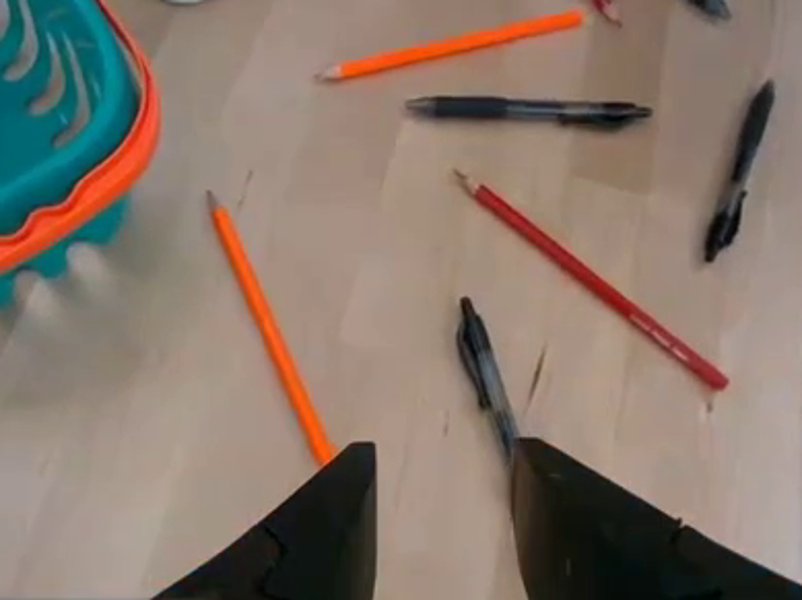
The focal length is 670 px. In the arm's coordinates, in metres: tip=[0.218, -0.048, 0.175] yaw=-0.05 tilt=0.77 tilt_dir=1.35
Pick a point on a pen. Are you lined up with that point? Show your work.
Pen: at (483, 374)
Where the gripper would land if lowered vertically: (319, 578)
Error right in the image ~ 0.074 m
Error up in the image ~ 0.092 m
Image right, in the arm's axes = (cos(yaw), sin(yaw)) = (cos(-0.05), sin(-0.05)) = (0.999, -0.050)
Image up, in the arm's axes = (-sin(yaw), cos(yaw)) = (0.050, 0.999)
Move = error right * image right + error up * image up = 0.074 * (0.999, -0.050) + 0.092 * (0.050, 0.999) = (0.079, 0.088) m
Goal = tip + move = (0.218, -0.048) + (0.079, 0.088) = (0.297, 0.040) m
Length of the move = sqrt(0.079**2 + 0.088**2) = 0.118 m
Lined up (within 0.02 m)? 0.118 >= 0.02, so no
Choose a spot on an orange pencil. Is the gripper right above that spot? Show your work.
Orange pencil: at (271, 335)
Where the gripper would land if lowered vertically: (319, 578)
Error right in the image ~ -0.026 m
Error up in the image ~ 0.108 m
Image right, in the arm's axes = (cos(yaw), sin(yaw)) = (cos(-0.05), sin(-0.05)) = (0.999, -0.050)
Image up, in the arm's axes = (-sin(yaw), cos(yaw)) = (0.050, 0.999)
Move = error right * image right + error up * image up = -0.026 * (0.999, -0.050) + 0.108 * (0.050, 0.999) = (-0.021, 0.109) m
Goal = tip + move = (0.218, -0.048) + (-0.021, 0.109) = (0.197, 0.061) m
Length of the move = sqrt((-0.021)**2 + 0.109**2) = 0.111 m
Lined up (within 0.02 m)? 0.111 >= 0.02, so no
